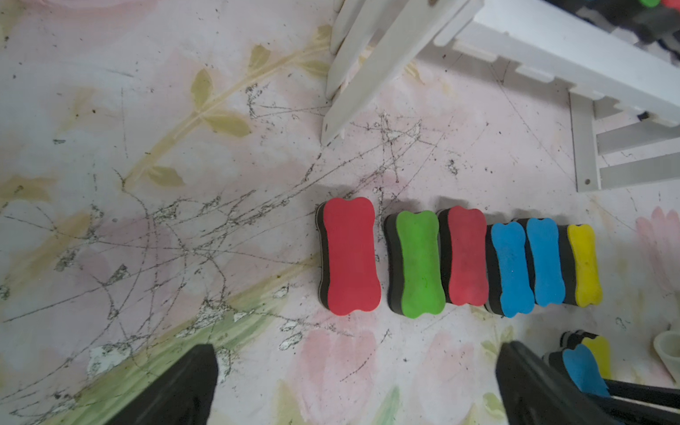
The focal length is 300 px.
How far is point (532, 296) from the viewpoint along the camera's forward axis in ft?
0.812

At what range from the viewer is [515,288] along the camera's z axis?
0.797ft

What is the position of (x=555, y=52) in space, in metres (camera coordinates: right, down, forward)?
(0.080, -0.055, 0.102)

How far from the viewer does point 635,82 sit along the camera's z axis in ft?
0.383

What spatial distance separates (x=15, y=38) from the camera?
172 millimetres

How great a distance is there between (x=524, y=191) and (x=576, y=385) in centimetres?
15.3

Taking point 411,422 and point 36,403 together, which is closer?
point 36,403

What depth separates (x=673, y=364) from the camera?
0.299 metres

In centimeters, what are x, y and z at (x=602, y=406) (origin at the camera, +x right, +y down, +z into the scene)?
(18.1, 12.4, 20.2)

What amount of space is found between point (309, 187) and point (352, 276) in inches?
2.62

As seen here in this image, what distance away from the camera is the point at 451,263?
22.7 centimetres

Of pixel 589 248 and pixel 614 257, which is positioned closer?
pixel 589 248

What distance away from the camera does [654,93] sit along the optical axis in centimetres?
12.1

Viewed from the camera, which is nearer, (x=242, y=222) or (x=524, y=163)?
(x=242, y=222)

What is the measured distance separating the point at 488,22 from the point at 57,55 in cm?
23.0

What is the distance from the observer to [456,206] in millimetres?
235

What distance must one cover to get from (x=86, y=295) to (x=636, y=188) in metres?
0.533

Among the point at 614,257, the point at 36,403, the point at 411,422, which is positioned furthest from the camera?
the point at 614,257

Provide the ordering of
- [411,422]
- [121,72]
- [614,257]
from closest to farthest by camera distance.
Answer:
1. [121,72]
2. [411,422]
3. [614,257]

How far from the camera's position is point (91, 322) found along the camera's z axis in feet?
0.568

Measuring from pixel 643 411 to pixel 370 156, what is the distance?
24.1 centimetres

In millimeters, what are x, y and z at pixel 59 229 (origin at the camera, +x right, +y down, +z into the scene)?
(-151, 8, 172)

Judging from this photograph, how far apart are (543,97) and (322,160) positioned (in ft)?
0.865
